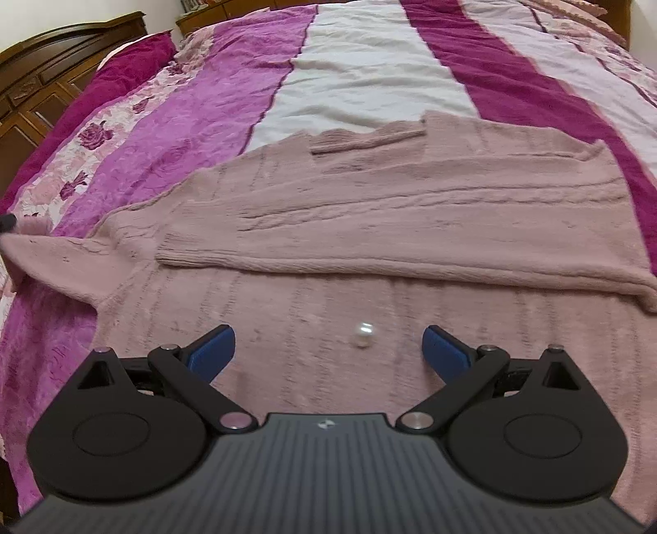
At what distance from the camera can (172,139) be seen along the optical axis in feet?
1.500

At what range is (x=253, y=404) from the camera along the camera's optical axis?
0.518 ft

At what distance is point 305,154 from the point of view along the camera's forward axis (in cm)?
30.8

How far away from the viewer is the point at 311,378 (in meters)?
0.159

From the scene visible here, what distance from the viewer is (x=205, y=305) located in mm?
210

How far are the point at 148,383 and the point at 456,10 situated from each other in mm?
1031

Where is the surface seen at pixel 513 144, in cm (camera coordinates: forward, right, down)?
(24.2, 17.7, -10.7)

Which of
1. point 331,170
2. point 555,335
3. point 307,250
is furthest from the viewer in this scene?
point 331,170

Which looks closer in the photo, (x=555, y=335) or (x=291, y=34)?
(x=555, y=335)

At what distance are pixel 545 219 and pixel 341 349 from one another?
6.75 inches

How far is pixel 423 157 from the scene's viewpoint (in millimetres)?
260

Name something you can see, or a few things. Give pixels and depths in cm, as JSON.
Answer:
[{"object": "striped quilt", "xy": [369, 74], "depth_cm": 42.8}, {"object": "pearl button", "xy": [364, 335], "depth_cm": 16.5}, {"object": "pink knit sweater", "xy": [369, 229], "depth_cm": 21.1}]

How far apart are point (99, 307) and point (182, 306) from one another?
10.1 cm

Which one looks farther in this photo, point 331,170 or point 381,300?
point 331,170

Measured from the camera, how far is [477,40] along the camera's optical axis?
47.8 centimetres

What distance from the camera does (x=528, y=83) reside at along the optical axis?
1.034 feet

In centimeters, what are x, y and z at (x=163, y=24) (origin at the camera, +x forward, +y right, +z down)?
(157.1, -124.8, -176.2)

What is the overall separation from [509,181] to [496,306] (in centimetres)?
11.9
